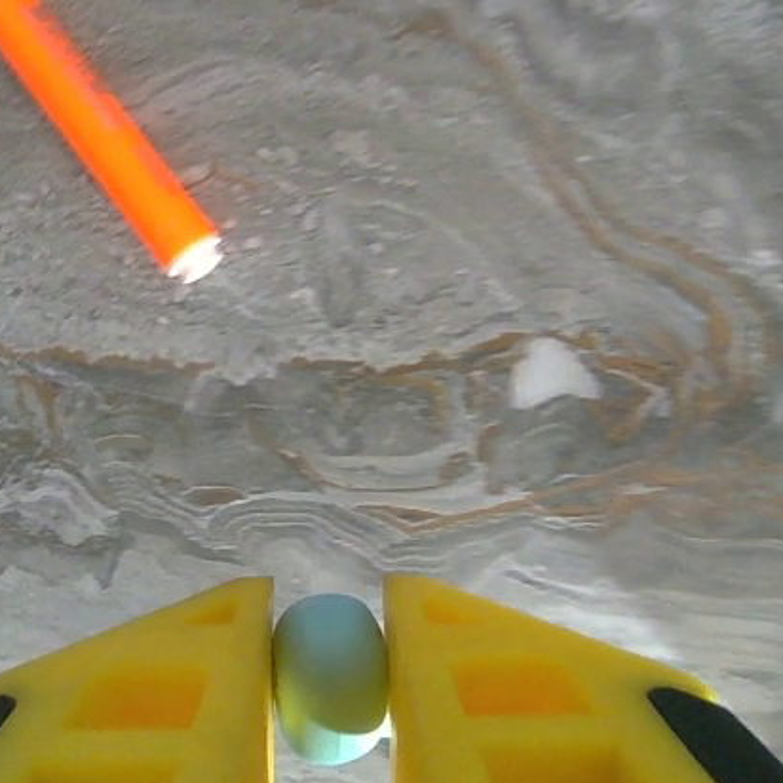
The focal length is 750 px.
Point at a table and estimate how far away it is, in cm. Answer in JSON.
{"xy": [553, 164], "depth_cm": 18.1}
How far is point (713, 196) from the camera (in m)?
0.178
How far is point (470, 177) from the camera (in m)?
0.184
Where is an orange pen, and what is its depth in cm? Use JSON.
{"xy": [61, 90], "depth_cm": 17.8}
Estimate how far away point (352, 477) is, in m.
0.198
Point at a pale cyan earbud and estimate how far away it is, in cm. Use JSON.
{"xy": [329, 687], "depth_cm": 8.5}
